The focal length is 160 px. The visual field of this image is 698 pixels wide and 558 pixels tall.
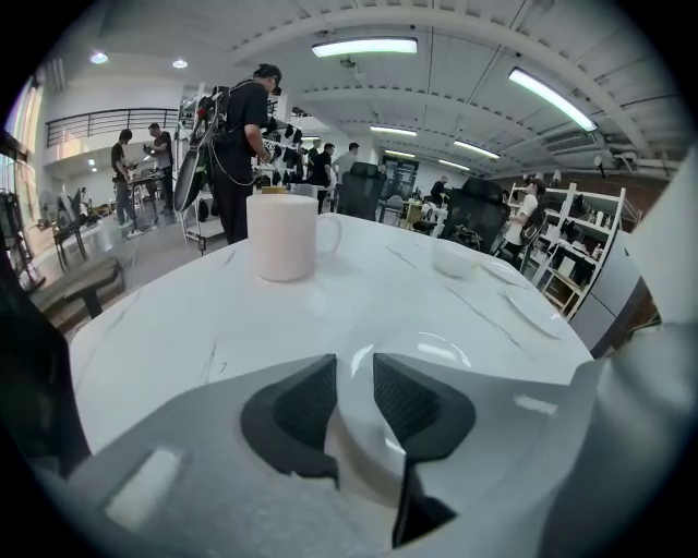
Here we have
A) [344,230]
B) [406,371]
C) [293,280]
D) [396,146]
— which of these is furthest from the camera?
[396,146]

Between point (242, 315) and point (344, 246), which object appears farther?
point (344, 246)

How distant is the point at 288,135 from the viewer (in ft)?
7.648

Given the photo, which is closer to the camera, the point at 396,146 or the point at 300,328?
the point at 300,328

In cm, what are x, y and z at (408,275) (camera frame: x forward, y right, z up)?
(26.2, 9.3, -0.1)

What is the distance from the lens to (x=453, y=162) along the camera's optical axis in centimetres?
419.6

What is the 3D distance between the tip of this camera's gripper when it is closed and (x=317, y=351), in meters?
0.038

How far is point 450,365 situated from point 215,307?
0.749 ft

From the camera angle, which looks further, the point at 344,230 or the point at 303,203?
the point at 344,230

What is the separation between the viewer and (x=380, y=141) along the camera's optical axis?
180.17 inches

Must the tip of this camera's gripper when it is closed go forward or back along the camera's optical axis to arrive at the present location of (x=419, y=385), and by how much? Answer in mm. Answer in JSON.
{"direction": "back", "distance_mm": 44}

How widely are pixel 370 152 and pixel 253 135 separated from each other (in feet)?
17.316

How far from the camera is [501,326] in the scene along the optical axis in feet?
0.573

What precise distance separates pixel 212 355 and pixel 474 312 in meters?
0.297

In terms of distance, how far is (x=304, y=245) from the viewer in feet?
0.598

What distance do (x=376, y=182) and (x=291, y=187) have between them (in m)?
1.833

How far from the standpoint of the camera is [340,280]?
0.712 feet

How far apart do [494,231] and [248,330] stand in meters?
1.591

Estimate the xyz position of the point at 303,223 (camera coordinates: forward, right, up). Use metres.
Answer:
(0.168, -0.051, 0.054)

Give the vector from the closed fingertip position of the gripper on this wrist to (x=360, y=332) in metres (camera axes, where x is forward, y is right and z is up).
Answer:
(0.036, 0.000, 0.000)

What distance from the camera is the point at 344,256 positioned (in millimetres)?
286

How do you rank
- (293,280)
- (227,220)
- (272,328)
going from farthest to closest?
(227,220) > (293,280) > (272,328)

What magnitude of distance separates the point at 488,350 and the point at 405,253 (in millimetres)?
250

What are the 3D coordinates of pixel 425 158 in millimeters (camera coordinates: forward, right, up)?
(4398, 2382, 3724)

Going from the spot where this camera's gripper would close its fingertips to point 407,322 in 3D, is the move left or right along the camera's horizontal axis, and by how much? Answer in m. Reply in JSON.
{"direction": "right", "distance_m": 0.051}

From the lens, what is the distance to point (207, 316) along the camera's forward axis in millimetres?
124

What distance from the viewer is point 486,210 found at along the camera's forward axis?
42.16 inches
